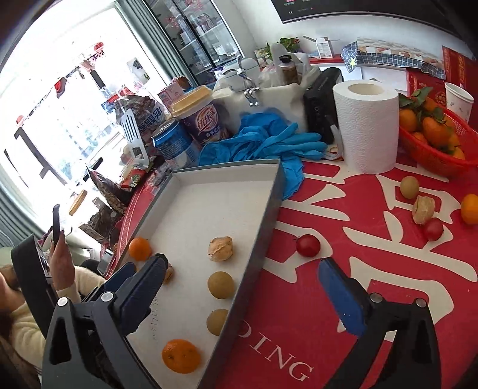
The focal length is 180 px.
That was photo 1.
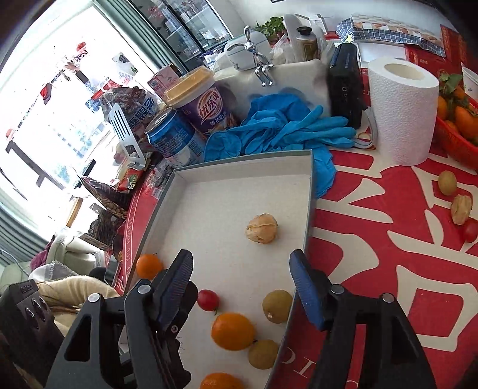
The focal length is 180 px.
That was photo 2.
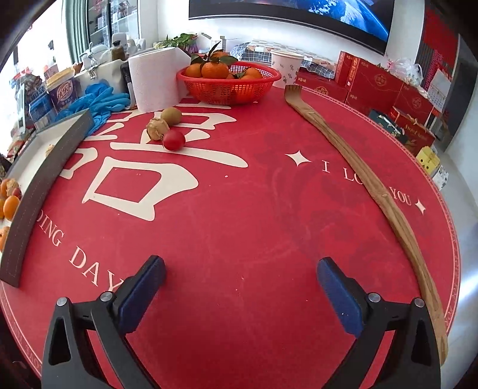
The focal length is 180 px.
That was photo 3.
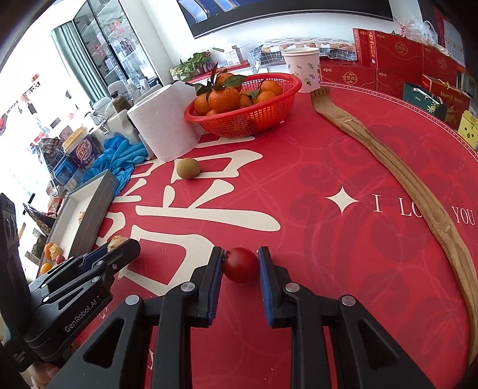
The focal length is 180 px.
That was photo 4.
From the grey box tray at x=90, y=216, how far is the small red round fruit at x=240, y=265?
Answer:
approximately 9.4 inches
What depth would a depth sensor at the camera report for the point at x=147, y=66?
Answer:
approximately 54.8 inches
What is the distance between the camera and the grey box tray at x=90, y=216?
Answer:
approximately 8.0 inches
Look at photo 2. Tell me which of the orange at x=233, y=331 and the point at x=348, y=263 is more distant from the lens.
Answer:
the point at x=348, y=263
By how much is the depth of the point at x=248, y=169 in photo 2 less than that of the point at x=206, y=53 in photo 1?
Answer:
53.5 inches
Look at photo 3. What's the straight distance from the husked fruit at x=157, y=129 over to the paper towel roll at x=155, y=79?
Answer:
approximately 4.2 inches
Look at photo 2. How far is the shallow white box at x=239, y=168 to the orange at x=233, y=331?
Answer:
approximately 6.9 inches
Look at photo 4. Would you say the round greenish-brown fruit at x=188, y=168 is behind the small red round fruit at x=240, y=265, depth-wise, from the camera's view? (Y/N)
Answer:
Y
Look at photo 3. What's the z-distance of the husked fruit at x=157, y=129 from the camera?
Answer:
approximately 7.0 inches
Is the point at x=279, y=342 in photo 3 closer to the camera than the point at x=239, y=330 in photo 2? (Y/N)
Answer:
Y
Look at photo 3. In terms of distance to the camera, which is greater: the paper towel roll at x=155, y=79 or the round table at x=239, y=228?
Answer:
the paper towel roll
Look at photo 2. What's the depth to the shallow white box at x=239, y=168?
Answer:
approximately 8.8 inches
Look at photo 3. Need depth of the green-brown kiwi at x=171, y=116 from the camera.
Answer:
approximately 7.8 inches
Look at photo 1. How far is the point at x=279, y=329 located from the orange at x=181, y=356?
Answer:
approximately 3.6 inches
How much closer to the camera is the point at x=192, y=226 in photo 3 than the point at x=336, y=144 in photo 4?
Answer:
1.7 inches
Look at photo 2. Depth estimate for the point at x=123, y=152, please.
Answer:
approximately 16.3 inches
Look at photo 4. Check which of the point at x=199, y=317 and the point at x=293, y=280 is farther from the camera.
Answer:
the point at x=293, y=280
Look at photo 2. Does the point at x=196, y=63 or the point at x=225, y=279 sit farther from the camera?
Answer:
the point at x=196, y=63
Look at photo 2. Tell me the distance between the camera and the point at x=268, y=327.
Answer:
approximately 5.2 inches
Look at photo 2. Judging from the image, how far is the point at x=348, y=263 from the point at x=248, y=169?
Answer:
approximately 6.0 inches
